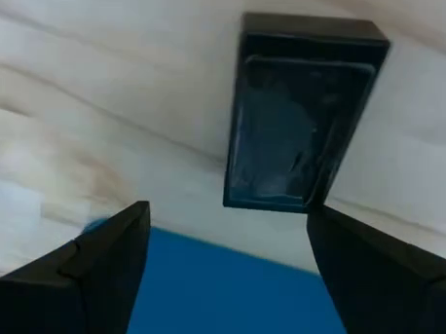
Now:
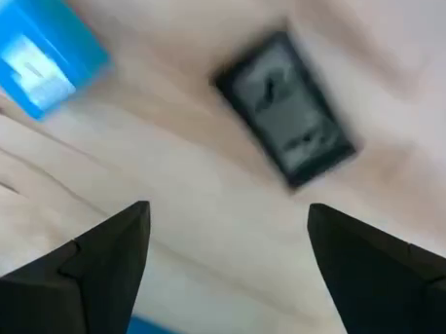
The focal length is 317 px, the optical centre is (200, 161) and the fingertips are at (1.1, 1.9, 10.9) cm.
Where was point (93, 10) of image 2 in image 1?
out of view
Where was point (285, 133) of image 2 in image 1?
out of view
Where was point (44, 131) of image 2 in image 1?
[24, 16]
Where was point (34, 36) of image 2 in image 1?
out of view
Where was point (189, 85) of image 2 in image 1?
out of view
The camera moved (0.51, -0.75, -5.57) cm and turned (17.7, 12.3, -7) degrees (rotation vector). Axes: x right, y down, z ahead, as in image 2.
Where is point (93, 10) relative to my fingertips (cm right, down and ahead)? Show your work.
In image 1: out of view, so can't triangulate
Depth by eye ≈ 12.2 cm
Right of the camera = (x - centre x) · depth / focal length = (93 - 200) · 12.2 / 317 = -4.1 cm
Down from the camera = (y - centre y) · depth / focal length = (10 - 161) · 12.2 / 317 = -5.8 cm
Offset = (right, down, depth) - fingertips = (-4.1, -5.8, 12.2) - (1.1, 1.9, 10.9) = (-5.2, -7.7, 1.3) cm
Is that point where the fingertips would close? no
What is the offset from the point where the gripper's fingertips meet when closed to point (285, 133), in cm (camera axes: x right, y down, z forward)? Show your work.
In image 1: out of view, so can't triangulate
Depth by eye ≈ 13.6 cm
Right of the camera = (x - centre x) · depth / focal length = (285 - 200) · 13.6 / 317 = 3.6 cm
Down from the camera = (y - centre y) · depth / focal length = (133 - 161) · 13.6 / 317 = -1.2 cm
Offset = (right, down, depth) - fingertips = (3.6, -1.2, 13.6) - (1.1, 1.9, 10.9) = (2.5, -3.1, 2.7) cm
Is that point where the fingertips would close? no
